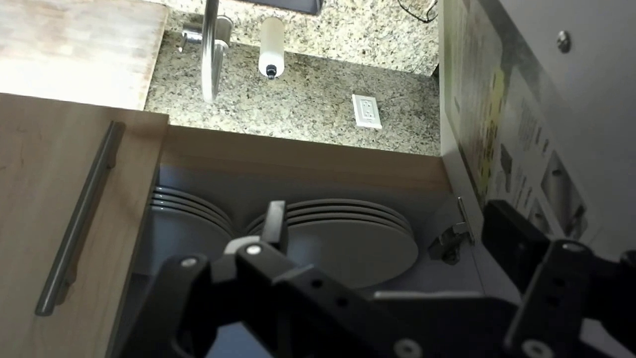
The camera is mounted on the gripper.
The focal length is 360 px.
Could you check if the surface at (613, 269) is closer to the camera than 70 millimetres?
No
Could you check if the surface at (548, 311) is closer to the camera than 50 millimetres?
No
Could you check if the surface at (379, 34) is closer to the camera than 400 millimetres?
No
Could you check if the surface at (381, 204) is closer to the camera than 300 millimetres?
No
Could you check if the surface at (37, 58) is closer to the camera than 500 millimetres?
No
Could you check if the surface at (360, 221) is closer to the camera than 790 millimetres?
Yes
